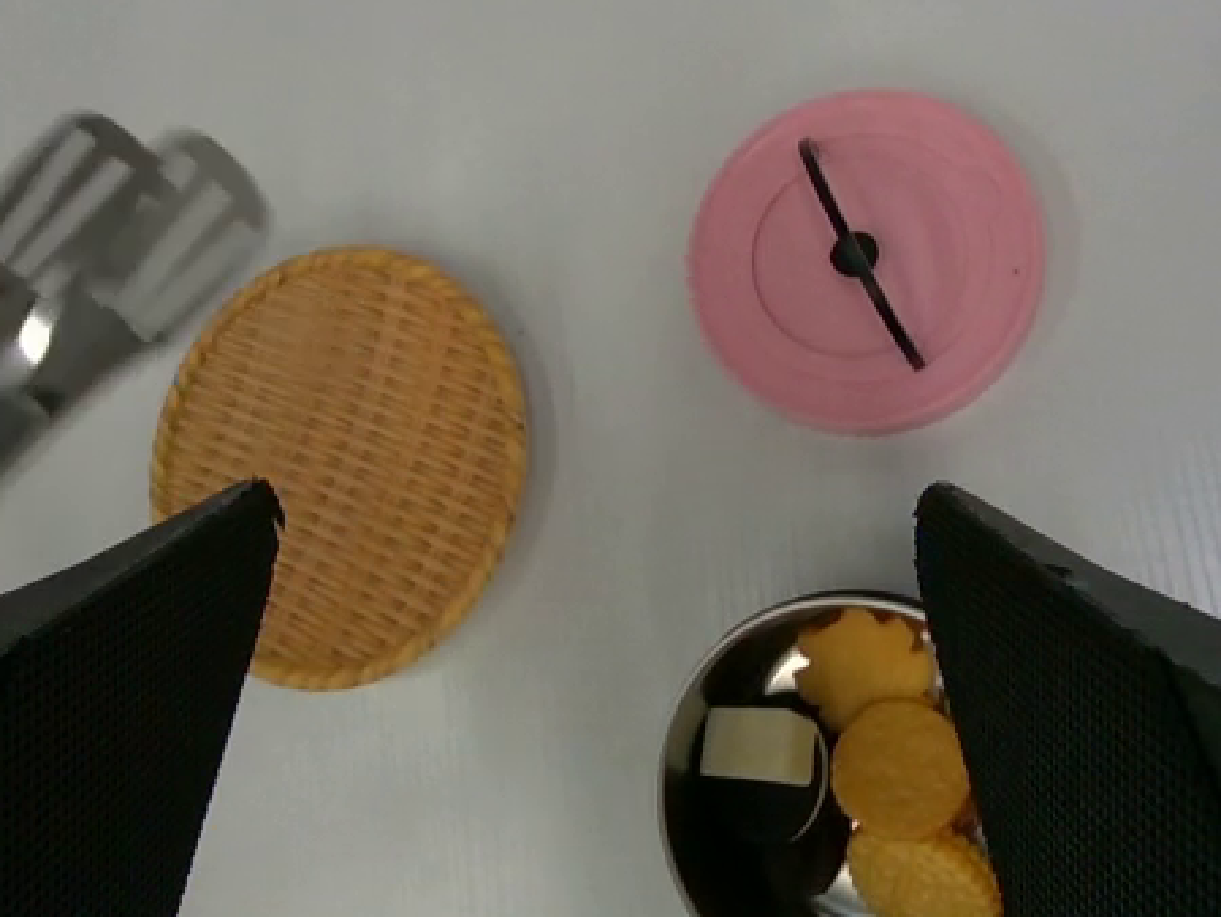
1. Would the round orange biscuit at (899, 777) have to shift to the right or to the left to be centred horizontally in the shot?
left
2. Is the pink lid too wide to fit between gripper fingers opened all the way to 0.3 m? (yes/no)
no
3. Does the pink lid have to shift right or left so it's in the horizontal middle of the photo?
left
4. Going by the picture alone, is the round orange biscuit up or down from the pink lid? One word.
down
